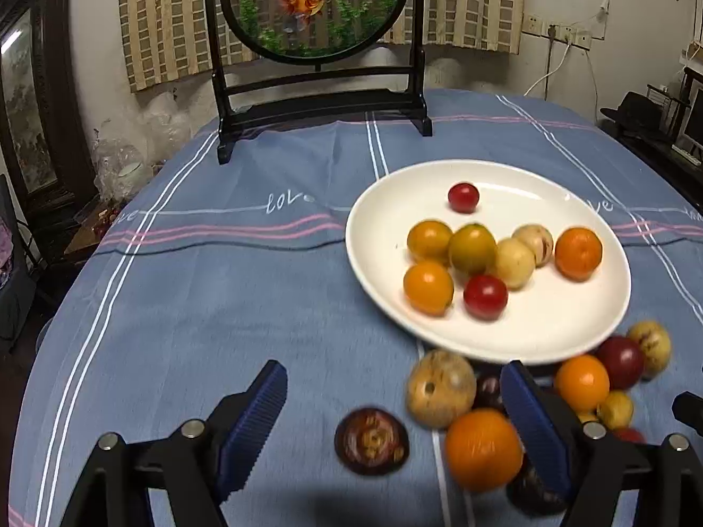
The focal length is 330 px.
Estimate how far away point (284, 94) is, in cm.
102.5
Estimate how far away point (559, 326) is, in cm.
23.0
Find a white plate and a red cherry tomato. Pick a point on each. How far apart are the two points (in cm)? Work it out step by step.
White plate: at (556, 319), depth ≈ 23.6 cm
Red cherry tomato: at (485, 295), depth ≈ 22.2 cm
Offset across the image ≈ 6.9 cm
Depth offset = 23.6 - 22.2 = 1.4 cm
Total distance = sqrt(offset across the image^2 + depth offset^2) = sqrt(6.9^2 + 1.4^2) = 7.0 cm
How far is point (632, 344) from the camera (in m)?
0.178
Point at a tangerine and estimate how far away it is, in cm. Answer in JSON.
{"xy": [482, 443], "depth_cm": 14.0}
